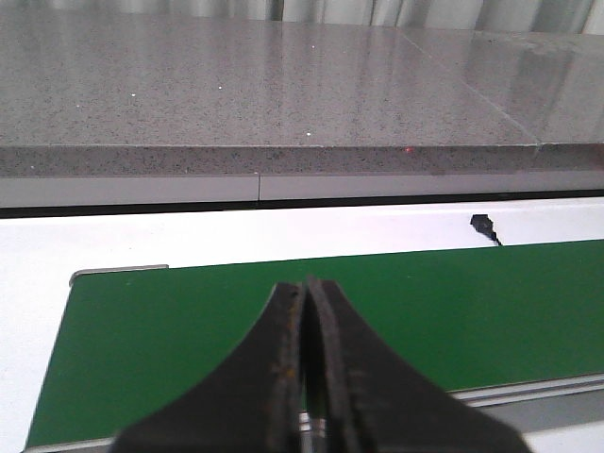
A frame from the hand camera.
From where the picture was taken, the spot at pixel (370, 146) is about 58.9 cm away.
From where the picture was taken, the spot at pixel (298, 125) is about 62.0 cm away.
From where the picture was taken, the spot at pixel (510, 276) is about 44.0 cm away.
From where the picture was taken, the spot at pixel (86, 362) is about 32.8 cm away.
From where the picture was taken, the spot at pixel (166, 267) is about 41.3 cm away.
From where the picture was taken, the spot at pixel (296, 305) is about 9.7 cm away.
